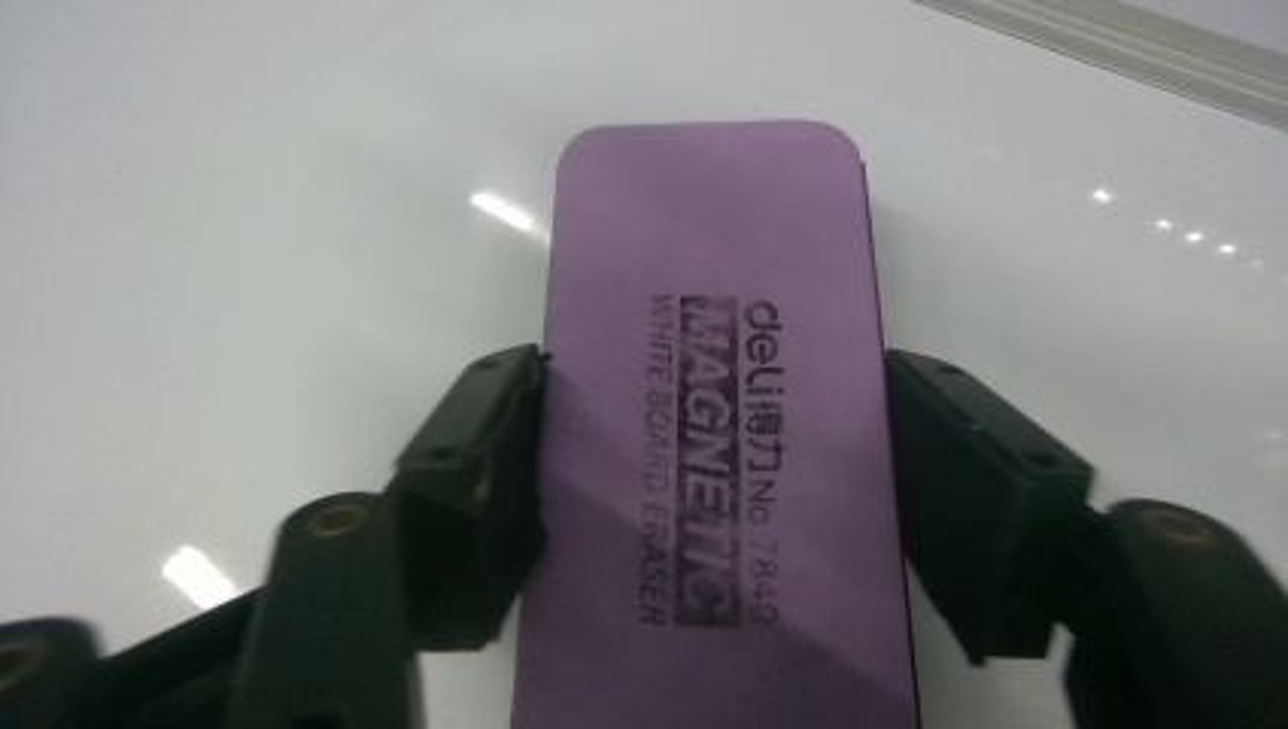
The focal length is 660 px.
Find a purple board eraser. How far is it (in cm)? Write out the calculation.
Location: (718, 599)
Opposite edges: (545, 425), (885, 425)
Size in the image = 885 − 545 = 340 px
Physical size ≈ 4.4 cm
Depth = focal length × physical size ÷ size in the image = 660 × 4.4 ÷ 340 = 8.5 cm
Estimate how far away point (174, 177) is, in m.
0.150
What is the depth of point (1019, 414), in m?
0.075
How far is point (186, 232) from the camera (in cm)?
14.5
